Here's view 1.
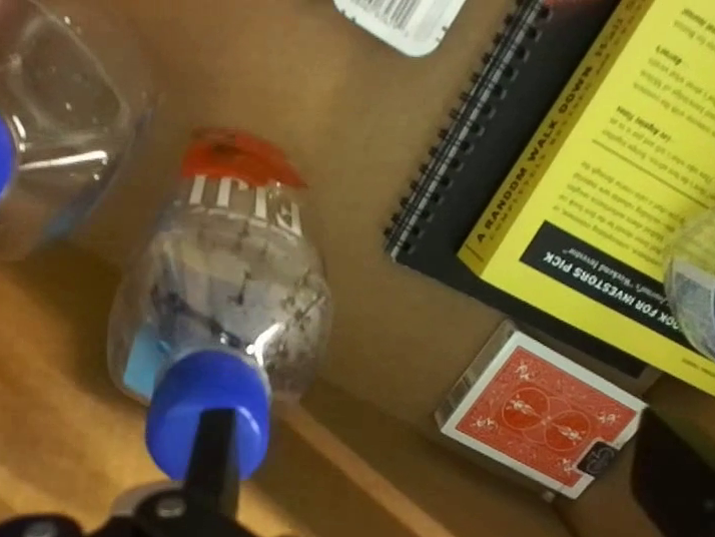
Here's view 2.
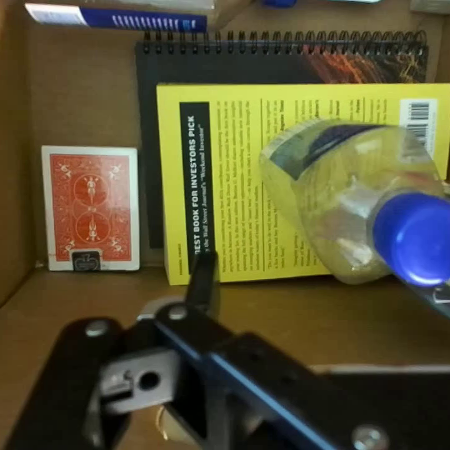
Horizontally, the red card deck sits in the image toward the left.
